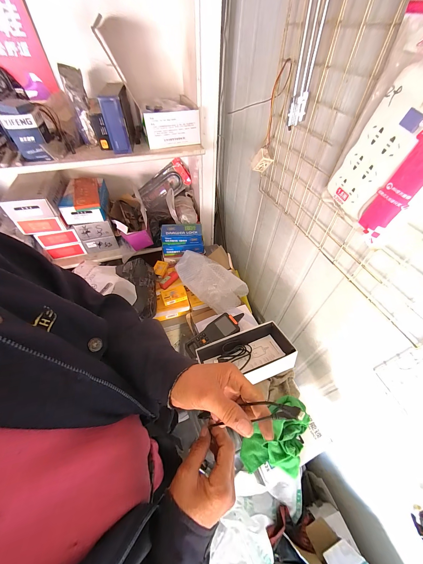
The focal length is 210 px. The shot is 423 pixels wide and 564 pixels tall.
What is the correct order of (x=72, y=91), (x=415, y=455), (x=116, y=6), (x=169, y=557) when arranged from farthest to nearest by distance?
1. (x=116, y=6)
2. (x=72, y=91)
3. (x=415, y=455)
4. (x=169, y=557)

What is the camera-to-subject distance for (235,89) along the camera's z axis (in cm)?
77.0

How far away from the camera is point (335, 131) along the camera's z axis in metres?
0.44

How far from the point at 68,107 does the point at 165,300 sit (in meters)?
0.67

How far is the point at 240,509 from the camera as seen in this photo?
0.69m

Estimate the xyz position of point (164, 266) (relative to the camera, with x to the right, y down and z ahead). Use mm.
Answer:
(-204, -67, 909)

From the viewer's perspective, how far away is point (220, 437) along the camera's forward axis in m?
0.30

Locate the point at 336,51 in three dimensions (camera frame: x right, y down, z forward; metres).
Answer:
(0.233, -0.431, 0.392)

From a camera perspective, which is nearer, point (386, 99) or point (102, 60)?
point (386, 99)

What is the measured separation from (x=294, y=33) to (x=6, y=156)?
80.5 centimetres

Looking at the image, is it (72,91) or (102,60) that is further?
(102,60)

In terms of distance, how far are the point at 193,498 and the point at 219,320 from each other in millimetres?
448

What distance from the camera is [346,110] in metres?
0.40

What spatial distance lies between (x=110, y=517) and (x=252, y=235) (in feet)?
2.88

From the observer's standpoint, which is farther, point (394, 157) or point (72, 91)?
point (72, 91)

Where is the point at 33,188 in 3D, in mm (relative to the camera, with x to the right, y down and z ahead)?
(-666, -352, 788)

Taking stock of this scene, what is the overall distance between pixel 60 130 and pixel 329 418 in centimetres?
130.1

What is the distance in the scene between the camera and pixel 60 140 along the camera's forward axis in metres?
0.65

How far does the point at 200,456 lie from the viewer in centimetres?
29.5

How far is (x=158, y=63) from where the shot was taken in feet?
2.43

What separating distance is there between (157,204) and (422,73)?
95.3cm

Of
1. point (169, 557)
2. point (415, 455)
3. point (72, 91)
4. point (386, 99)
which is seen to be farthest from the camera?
point (72, 91)

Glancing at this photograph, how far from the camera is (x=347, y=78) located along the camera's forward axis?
372mm
